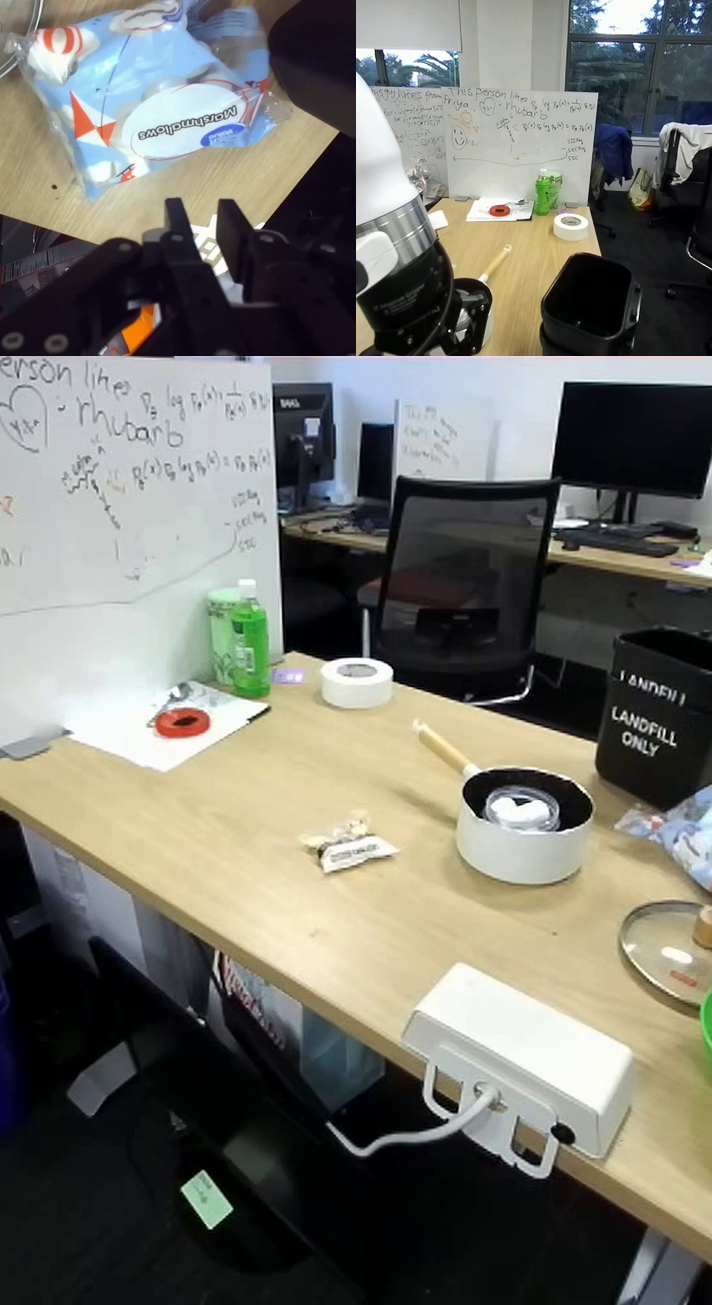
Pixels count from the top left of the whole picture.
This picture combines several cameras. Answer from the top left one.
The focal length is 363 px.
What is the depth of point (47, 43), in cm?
26.6
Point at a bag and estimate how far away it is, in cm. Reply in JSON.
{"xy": [114, 65], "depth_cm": 27.3}
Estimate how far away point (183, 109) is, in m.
0.306
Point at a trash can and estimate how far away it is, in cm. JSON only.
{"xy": [336, 69], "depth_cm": 25.8}
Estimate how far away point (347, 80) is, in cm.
24.9
